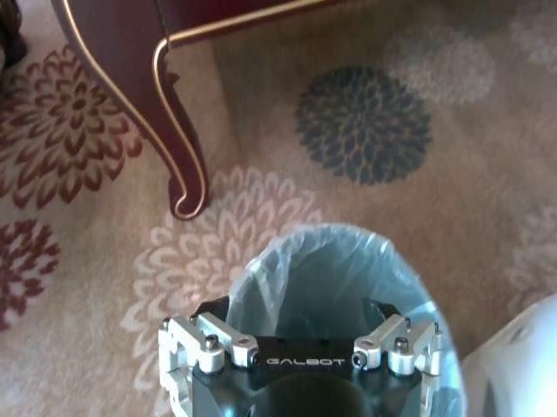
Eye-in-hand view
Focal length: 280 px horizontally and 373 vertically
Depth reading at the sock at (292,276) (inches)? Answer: No sock visible.
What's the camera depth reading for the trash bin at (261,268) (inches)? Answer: About 11.6 inches.
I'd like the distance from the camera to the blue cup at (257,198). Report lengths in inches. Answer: No blue cup in view.
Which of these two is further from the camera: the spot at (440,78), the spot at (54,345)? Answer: The spot at (440,78).
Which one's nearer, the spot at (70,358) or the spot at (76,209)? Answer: The spot at (70,358).
